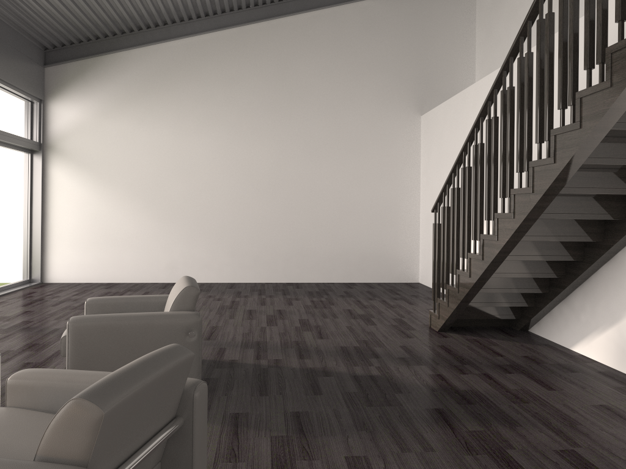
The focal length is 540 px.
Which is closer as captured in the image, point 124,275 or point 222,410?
point 222,410

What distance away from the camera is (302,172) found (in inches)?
376

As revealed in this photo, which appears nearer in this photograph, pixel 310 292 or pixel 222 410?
pixel 222 410

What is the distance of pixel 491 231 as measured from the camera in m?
6.70

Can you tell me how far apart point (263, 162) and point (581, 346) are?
6.07 meters

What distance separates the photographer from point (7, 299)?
7.39 metres

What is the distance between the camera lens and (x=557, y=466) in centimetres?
262

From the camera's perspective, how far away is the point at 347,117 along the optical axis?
963 cm

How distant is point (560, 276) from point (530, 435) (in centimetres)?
222

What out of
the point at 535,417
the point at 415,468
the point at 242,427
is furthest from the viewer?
the point at 535,417

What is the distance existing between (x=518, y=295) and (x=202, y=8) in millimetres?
6727

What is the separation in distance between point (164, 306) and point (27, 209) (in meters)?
5.93

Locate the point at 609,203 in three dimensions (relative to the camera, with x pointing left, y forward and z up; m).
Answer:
(-2.21, 4.02, 0.07)

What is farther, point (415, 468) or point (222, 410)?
point (222, 410)

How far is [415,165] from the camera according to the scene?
9735mm

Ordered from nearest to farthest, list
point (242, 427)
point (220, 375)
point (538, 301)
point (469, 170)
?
point (242, 427) < point (220, 375) < point (469, 170) < point (538, 301)

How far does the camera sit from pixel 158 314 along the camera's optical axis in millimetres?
3556

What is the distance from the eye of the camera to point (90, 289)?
8.47 m

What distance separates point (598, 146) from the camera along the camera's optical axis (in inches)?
135

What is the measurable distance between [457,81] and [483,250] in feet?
19.9

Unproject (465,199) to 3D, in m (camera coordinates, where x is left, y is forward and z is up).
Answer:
(-1.38, 4.91, 0.12)

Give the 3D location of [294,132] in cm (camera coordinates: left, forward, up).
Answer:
(32, 954, 142)

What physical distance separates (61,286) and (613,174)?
26.3ft
